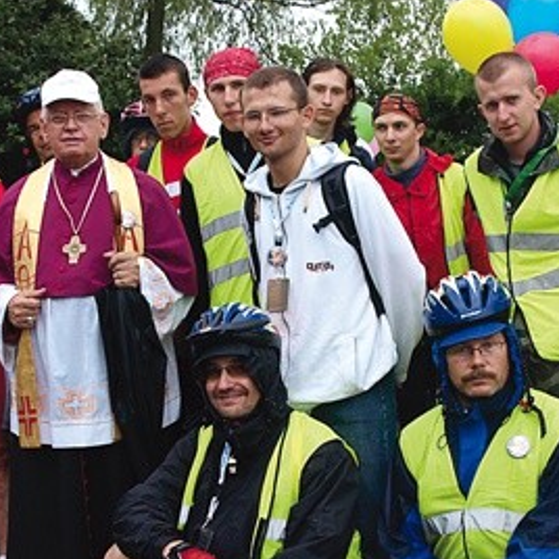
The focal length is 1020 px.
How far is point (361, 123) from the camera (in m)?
7.45
